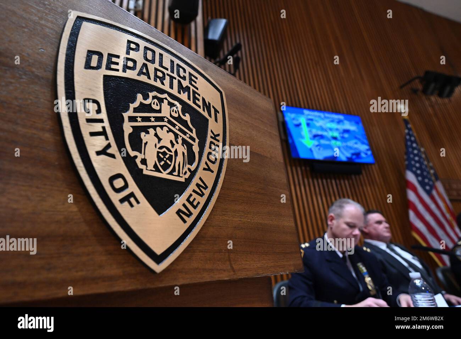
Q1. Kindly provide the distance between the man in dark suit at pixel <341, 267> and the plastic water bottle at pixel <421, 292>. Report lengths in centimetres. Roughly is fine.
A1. 41 centimetres.

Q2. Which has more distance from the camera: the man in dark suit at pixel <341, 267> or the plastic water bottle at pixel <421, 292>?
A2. The man in dark suit.

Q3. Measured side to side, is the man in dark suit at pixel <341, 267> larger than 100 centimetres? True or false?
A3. False.

